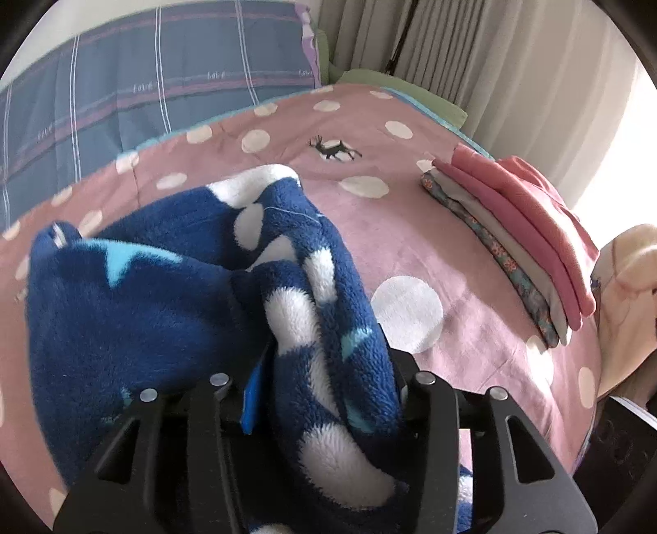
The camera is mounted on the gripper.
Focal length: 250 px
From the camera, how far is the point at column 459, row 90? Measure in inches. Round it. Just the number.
27
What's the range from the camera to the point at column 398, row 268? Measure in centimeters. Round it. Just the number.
24
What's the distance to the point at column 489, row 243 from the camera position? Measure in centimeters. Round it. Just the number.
27
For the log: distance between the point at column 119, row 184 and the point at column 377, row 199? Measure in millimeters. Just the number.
533
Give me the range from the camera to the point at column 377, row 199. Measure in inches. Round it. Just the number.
12
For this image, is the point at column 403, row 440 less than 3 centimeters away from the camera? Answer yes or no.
No.
